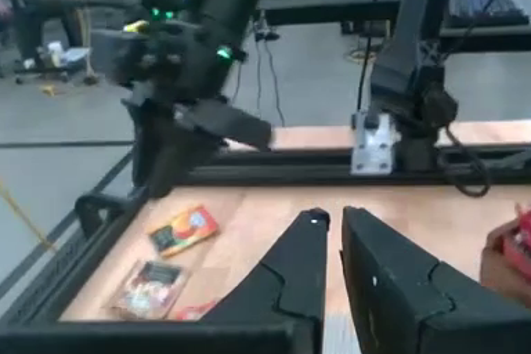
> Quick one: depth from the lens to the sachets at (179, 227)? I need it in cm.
Around 55.3 centimetres
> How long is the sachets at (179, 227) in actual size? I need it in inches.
Around 2.9 inches
